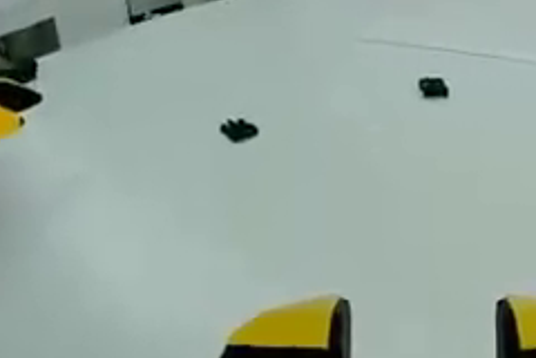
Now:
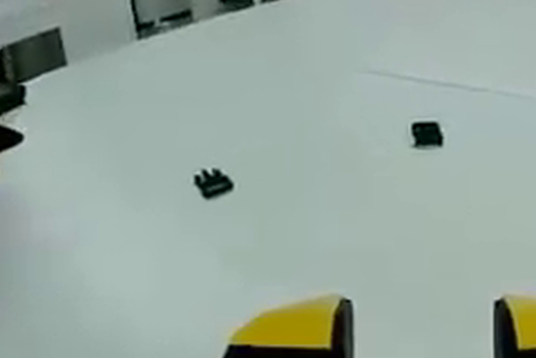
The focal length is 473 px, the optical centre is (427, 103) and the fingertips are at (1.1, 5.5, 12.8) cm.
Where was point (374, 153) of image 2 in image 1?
[378, 116]
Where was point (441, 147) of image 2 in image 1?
[447, 101]
